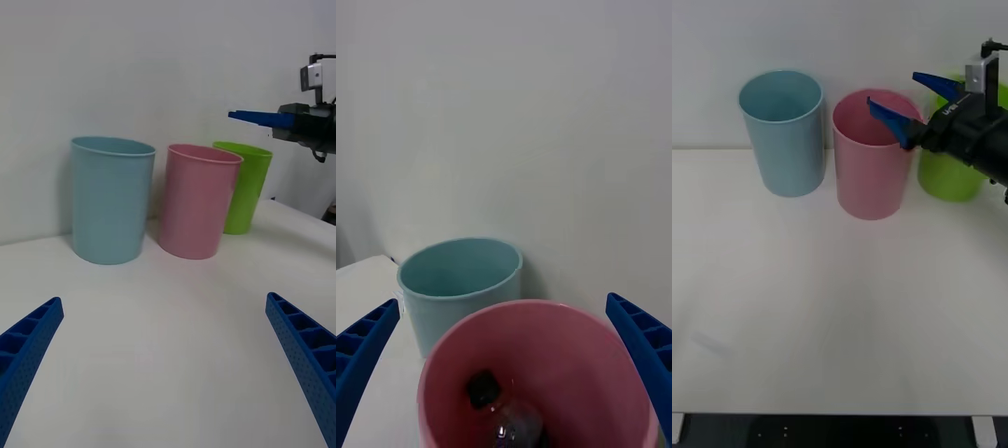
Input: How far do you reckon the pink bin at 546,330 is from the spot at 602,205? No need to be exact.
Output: roughly 6 in
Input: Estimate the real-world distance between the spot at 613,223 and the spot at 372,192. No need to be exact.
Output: ~30 in
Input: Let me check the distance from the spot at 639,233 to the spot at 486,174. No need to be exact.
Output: approx 9 in
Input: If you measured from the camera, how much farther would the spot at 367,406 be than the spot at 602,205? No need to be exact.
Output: The spot at 367,406 is 5 in farther back.
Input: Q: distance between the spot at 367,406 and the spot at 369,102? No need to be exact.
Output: roughly 25 in
